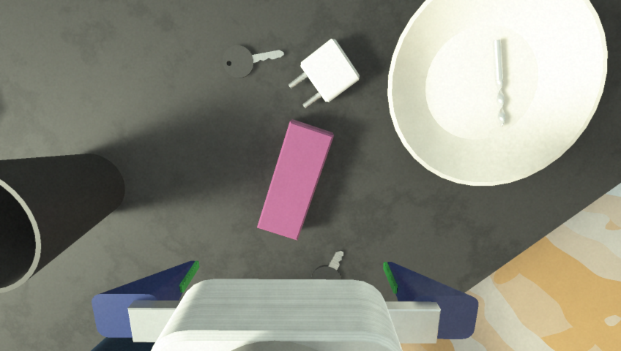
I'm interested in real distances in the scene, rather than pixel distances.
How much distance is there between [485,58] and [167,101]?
10.22 inches

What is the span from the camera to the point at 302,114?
0.876 feet

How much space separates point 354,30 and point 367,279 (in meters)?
0.22

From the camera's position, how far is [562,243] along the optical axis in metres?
0.64

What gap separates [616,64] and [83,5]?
1.392ft

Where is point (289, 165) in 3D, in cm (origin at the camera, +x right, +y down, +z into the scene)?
(-1.7, -0.8, 25.4)

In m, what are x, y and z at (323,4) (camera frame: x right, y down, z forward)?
(0.010, -0.133, 0.246)

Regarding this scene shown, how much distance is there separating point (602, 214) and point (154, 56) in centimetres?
81.7

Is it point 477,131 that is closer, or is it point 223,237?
point 477,131

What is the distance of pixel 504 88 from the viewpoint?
0.833ft

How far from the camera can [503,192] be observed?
0.913 feet

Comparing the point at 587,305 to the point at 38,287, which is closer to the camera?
the point at 38,287

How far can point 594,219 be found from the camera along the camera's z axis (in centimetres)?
63.6

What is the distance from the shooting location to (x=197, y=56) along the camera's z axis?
0.848 feet

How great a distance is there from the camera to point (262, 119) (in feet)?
0.88

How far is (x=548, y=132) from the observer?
0.25m

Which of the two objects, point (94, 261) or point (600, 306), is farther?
point (600, 306)
